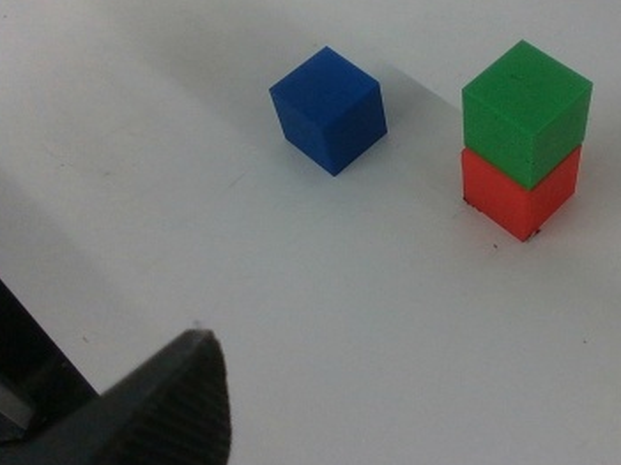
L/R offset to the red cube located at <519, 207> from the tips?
Approximately 45 mm to the right.
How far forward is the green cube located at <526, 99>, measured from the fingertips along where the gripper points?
Something like 298 mm.
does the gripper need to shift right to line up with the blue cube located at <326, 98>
No.
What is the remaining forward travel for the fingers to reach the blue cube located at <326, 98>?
Something like 376 mm.
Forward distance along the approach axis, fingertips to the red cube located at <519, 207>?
I'd say 322 mm.
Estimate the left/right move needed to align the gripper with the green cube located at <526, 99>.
Something like 43 mm to the right.
